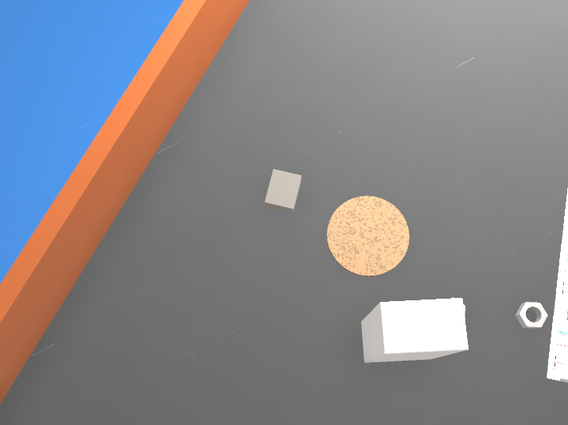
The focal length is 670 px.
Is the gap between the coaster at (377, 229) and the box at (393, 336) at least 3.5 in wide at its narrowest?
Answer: No
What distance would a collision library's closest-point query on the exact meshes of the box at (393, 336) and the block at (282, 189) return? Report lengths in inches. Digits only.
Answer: 5.5
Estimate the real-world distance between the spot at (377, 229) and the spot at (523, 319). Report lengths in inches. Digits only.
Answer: 7.0
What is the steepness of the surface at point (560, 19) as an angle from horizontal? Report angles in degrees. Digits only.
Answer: 0
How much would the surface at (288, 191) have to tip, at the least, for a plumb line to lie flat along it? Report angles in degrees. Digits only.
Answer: 90
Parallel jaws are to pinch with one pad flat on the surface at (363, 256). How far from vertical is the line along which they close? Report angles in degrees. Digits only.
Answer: 0
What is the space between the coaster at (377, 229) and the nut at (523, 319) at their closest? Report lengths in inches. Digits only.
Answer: 5.2
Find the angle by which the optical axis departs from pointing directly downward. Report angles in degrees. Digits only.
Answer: 15
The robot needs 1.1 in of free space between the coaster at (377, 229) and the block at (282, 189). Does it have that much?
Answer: Yes
